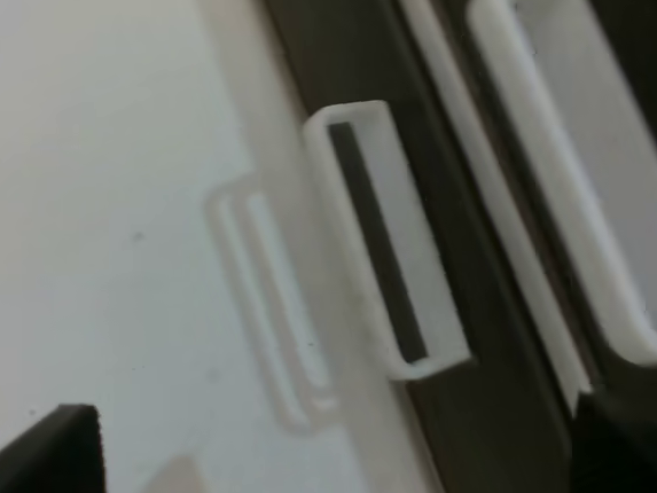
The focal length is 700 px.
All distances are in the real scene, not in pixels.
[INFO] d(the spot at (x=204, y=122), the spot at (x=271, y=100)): 3.7 cm
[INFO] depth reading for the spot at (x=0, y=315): 25.0 cm
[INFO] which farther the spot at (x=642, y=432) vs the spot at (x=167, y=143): The spot at (x=167, y=143)
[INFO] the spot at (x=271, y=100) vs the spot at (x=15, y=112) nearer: The spot at (x=15, y=112)
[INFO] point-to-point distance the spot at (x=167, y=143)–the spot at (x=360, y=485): 16.6 cm
